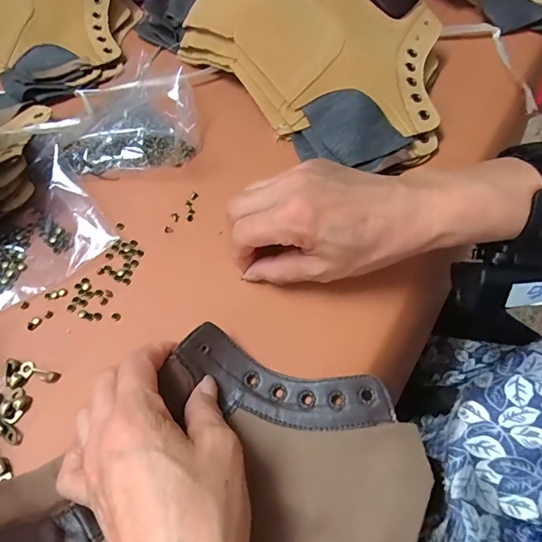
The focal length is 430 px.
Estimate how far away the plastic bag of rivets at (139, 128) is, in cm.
37.7
